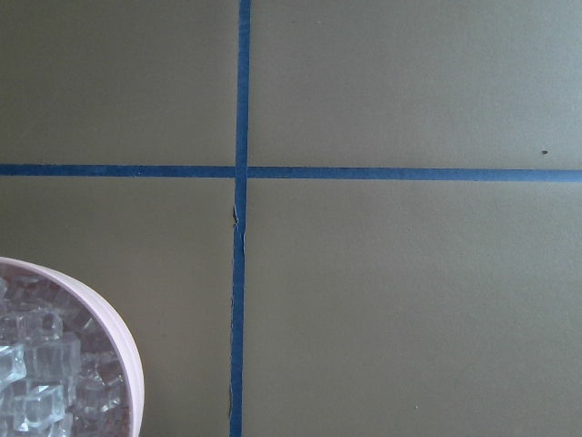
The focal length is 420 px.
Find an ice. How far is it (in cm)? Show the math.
Location: (39, 409)
Opposite edges: (14, 408), (64, 408)
Apparent size = 64 - 14 = 50 px
Physical size ≈ 3.4 cm
Distance from the camera = focal length * physical size / apparent size = 420 * 3.4 / 50 = 28.6 cm
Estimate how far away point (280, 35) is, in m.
0.37
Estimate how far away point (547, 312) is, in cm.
35.6
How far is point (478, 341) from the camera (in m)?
0.35
